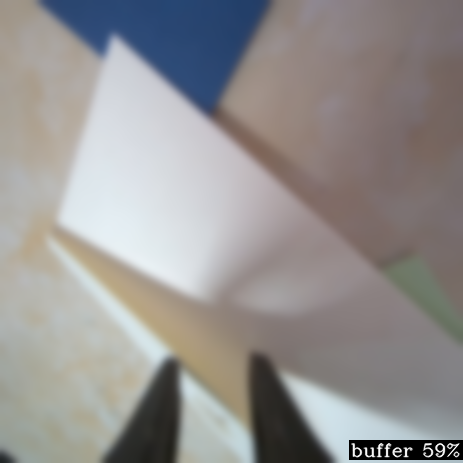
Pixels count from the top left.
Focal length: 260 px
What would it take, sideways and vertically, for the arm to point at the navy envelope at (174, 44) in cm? The in-plane displacement between the gripper axis and the navy envelope at (174, 44) amounts to 1.4 centimetres to the left and 9.9 centimetres up.
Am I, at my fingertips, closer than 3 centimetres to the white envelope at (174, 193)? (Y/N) N
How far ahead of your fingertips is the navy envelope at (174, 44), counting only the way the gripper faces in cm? The navy envelope at (174, 44) lies ahead of the gripper tips, along the gripper axis, by 4.0 centimetres.
